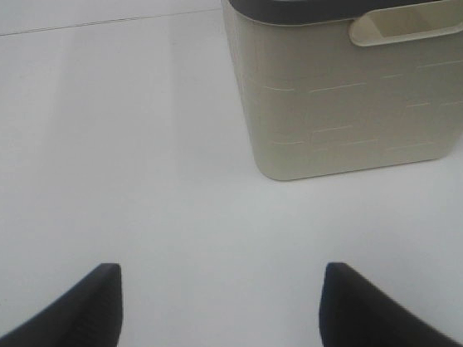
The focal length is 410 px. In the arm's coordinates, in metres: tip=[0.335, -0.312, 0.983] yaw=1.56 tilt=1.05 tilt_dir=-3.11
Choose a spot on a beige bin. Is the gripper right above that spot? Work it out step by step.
Beige bin: pixel (345, 92)
Where the gripper would land: below the picture
Gap right in the picture ≈ 0.099 m
Gap up in the picture ≈ 0.221 m
Picture right, in the arm's axes = (cos(yaw), sin(yaw)) = (cos(1.56), sin(1.56)) = (0.011, 1.000)
Picture up, in the arm's axes = (-sin(yaw), cos(yaw)) = (-1.000, 0.011)
Move = gap right × picture right + gap up × picture up = 0.099 × (0.011, 1.000) + 0.221 × (-1.000, 0.011) = (-0.220, 0.101) m
New position = tip + move = (0.335, -0.312) + (-0.220, 0.101) = (0.115, -0.211) m
Length of the move = √((-0.220)² + 0.101²) = 0.242 m
Lined up (within 0.02 m)? 0.242 ≥ 0.02, so no
